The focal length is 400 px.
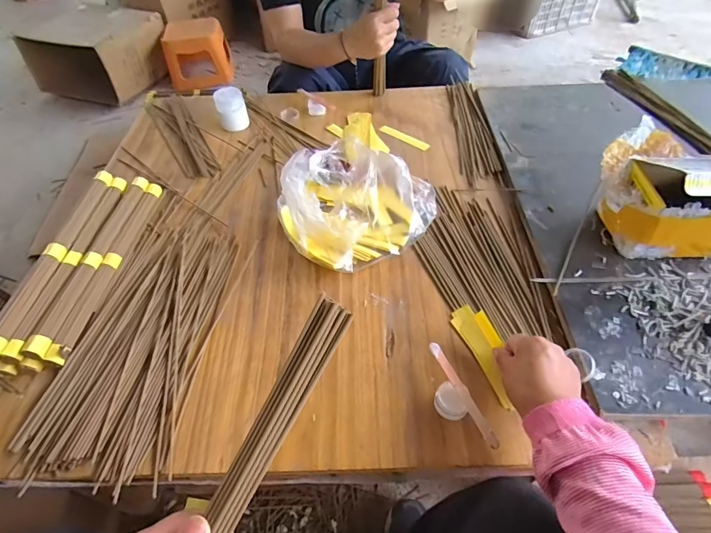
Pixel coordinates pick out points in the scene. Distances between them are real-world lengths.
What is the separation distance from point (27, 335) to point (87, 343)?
0.064 m

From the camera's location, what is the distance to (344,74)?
109.7 cm

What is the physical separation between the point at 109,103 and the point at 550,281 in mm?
1903

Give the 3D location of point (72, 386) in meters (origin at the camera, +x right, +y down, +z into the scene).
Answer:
(-0.321, 0.136, 0.452)

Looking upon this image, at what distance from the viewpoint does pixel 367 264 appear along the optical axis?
1.852 feet

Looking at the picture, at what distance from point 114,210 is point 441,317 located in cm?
51.1

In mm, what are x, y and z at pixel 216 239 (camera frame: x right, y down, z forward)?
(-208, -41, 596)

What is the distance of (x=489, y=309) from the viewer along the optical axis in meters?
0.512

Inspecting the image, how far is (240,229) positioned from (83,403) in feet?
0.983

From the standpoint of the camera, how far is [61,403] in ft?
1.439

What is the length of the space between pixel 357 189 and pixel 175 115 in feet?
1.542

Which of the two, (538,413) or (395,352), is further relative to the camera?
(395,352)

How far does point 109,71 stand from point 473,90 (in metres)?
1.453

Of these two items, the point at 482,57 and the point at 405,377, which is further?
the point at 482,57

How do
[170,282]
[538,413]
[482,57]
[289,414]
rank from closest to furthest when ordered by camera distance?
[289,414]
[538,413]
[170,282]
[482,57]

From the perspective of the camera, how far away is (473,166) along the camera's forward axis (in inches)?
27.46

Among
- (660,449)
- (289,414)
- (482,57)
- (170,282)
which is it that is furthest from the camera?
(482,57)

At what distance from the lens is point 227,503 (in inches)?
9.22

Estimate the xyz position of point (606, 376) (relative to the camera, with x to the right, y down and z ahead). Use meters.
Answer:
(0.272, 0.120, 0.432)

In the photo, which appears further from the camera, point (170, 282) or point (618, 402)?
point (170, 282)

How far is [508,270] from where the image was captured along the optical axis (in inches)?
21.56

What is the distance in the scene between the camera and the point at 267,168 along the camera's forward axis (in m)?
0.718

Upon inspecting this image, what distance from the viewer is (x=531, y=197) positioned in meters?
0.610
